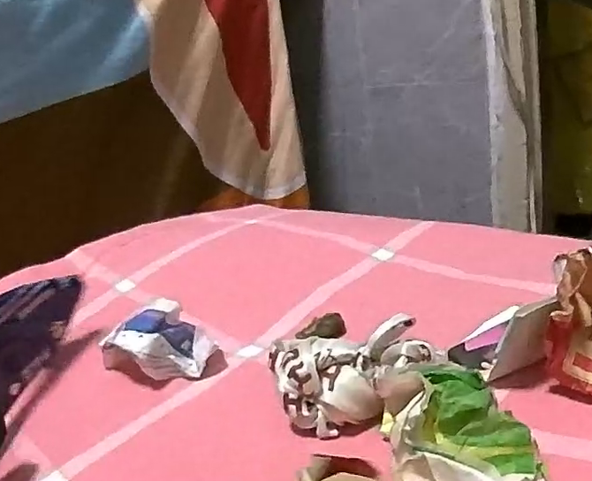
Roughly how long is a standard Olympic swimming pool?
50 metres
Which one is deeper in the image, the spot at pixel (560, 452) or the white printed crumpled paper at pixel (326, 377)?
the white printed crumpled paper at pixel (326, 377)
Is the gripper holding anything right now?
Nothing that can be seen
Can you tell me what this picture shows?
Several crumpled wrappers or papers lie scattered on a pink surface with a pale line pattern, with a patterned cloth and a grey panel behind.
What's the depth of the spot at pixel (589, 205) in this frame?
141.9 cm
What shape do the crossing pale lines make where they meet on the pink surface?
Small white four-sided patches
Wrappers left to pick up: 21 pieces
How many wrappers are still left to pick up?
There are 21 pieces left to pick up.
